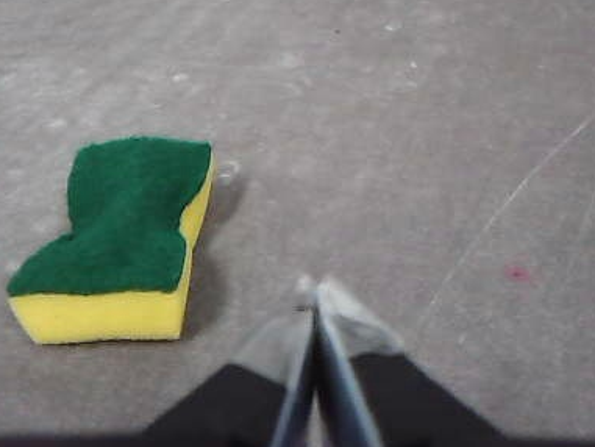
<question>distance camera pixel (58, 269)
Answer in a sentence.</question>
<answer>It's roughly 0.280 metres from the lens.</answer>
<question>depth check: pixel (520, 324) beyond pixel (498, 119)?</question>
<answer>No.</answer>
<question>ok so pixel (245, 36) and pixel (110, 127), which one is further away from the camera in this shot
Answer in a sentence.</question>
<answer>Pixel (245, 36) is further away.</answer>
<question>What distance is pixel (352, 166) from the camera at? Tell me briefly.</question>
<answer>About 0.372 metres from the camera.</answer>
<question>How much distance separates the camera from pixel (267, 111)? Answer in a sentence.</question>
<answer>The depth is 0.426 metres.</answer>
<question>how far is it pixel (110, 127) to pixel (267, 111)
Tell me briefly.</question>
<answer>roughly 0.096 metres</answer>
